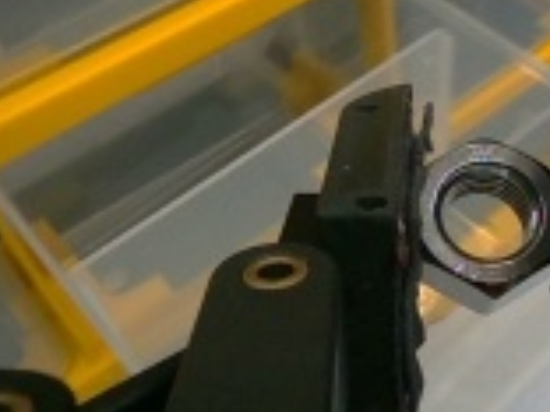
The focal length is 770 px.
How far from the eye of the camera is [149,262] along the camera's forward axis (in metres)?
0.187

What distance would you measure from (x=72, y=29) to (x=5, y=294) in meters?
0.071

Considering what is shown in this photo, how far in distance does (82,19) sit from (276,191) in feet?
0.201

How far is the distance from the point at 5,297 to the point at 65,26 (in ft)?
0.239

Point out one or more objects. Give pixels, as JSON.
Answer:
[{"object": "unmarked nut", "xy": [488, 220]}]

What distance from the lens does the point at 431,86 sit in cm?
21.2

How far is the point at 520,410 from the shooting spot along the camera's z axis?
0.329 metres

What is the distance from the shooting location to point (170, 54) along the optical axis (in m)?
0.191

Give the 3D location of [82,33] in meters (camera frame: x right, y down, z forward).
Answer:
(-0.043, -0.040, 0.181)

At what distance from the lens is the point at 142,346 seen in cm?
20.2

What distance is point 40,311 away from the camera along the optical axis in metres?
0.221

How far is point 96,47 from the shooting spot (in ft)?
0.607

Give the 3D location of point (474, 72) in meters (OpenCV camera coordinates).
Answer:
(0.055, -0.037, 0.206)

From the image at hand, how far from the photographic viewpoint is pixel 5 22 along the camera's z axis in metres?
0.172

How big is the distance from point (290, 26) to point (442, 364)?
0.605ft
